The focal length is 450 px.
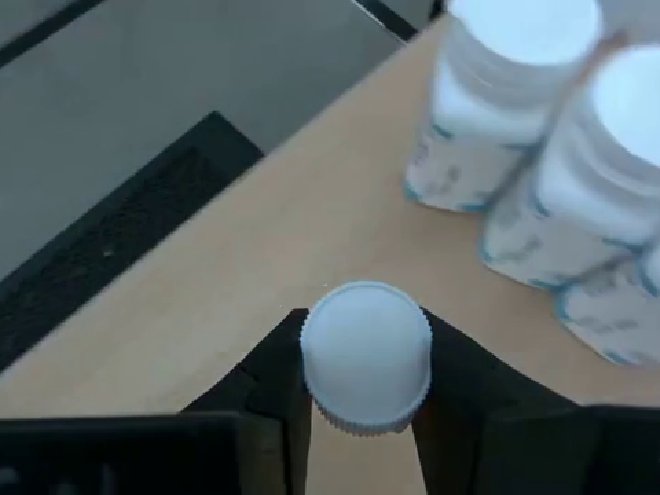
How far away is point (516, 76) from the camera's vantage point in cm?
12.6

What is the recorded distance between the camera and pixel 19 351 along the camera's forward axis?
0.578 m

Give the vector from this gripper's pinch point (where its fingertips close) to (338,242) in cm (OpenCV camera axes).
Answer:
(-0.1, -2.2, 7.8)

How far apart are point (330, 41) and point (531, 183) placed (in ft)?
4.564

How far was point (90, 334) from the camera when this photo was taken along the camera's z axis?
0.559ft

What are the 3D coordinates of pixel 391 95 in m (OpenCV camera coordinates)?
(0.029, -0.072, 0.213)

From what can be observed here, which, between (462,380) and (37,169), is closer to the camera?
(462,380)

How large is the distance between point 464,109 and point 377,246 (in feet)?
0.220

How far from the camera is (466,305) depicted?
0.591 ft

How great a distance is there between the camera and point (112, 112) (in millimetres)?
1275

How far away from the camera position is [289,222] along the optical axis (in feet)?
0.624

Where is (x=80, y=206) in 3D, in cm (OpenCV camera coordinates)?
(-68.1, -11.1, 117.9)

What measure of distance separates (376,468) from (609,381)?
0.311ft

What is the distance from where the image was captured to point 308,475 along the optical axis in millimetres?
157

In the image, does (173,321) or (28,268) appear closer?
(173,321)

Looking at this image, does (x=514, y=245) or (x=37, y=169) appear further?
(x=37, y=169)

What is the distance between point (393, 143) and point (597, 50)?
0.383 ft

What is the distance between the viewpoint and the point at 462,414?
0.220 feet

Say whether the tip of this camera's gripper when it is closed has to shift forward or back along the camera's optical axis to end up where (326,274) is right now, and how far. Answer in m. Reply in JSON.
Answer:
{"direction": "forward", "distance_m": 0.073}

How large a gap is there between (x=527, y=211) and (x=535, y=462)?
0.111 metres

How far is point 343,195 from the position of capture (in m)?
0.195

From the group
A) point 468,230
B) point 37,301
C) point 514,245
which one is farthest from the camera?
point 37,301

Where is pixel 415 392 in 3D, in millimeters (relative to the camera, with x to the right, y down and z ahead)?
(15, 26, 80)

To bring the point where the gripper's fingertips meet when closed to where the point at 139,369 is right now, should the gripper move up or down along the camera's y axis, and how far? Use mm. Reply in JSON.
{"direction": "down", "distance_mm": 27}

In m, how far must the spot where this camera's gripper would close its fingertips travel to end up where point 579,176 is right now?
0.079

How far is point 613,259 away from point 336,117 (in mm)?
126

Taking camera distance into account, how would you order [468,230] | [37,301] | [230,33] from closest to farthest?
[468,230], [37,301], [230,33]
